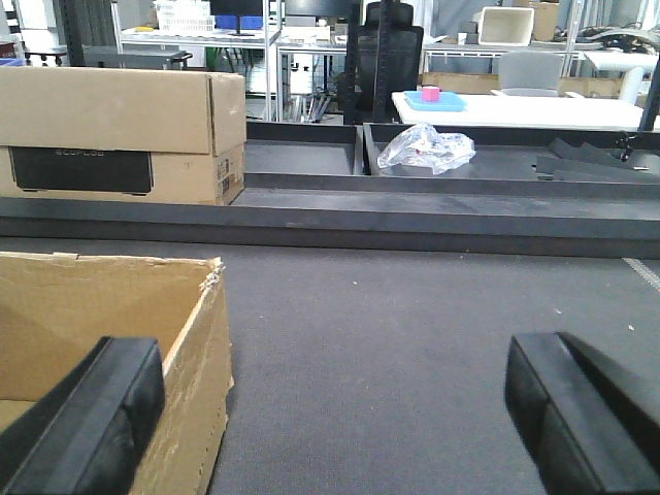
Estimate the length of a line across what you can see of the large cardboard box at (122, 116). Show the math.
Real span ≈ 23.3 cm
Edges: (120, 200), (124, 70)
Apparent span = sqrt((124 - 120)^2 + (200 - 70)^2) = 130 px
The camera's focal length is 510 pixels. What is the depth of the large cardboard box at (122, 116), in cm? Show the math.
Distance = focal length * real span / apparent span = 510 * 23.3 / 130 = 91.4 cm
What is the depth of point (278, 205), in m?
1.18
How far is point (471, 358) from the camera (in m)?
0.66
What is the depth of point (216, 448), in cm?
50.7
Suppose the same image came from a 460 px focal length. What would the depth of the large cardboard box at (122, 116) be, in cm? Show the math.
Distance = focal length * real span / apparent span = 460 * 23.3 / 130 = 82.4 cm
